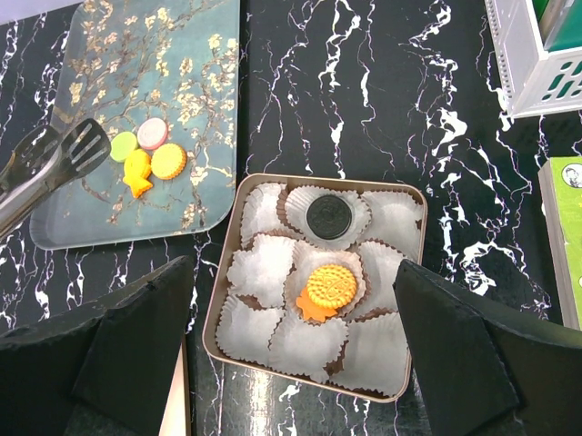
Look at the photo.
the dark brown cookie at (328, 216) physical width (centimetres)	4.4
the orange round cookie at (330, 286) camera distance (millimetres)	344
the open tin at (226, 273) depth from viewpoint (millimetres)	360
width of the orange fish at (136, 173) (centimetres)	3.4
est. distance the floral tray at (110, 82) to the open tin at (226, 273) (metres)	0.385
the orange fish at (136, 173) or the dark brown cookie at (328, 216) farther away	orange fish
